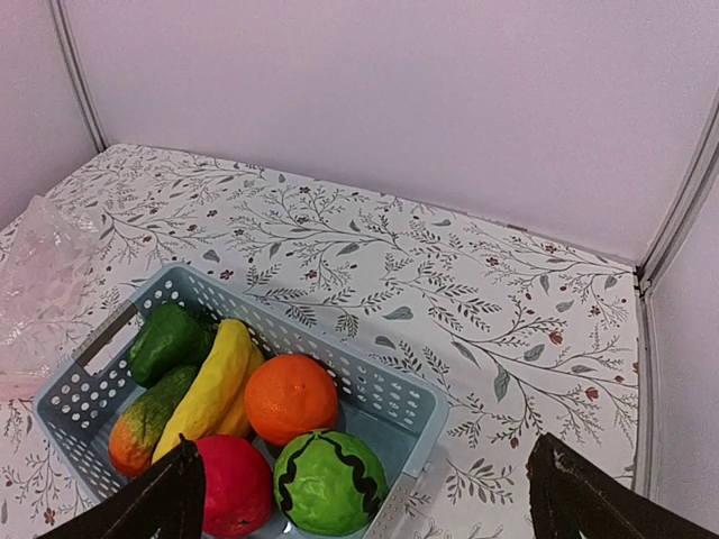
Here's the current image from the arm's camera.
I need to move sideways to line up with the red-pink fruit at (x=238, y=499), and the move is 8.1 cm to the left.
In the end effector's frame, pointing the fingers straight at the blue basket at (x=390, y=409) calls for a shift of 2.3 cm to the right and 14.3 cm down.
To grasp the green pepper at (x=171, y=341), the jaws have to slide left.
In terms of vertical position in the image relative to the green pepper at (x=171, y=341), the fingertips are further down.
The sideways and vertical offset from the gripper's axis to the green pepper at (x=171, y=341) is 16.6 cm to the left and 10.1 cm down.
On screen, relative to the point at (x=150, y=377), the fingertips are lower.
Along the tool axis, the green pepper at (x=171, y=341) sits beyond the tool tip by 18.4 cm.
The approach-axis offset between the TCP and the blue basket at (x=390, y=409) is 15.6 cm.
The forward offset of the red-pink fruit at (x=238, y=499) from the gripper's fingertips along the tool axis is 6.3 cm.
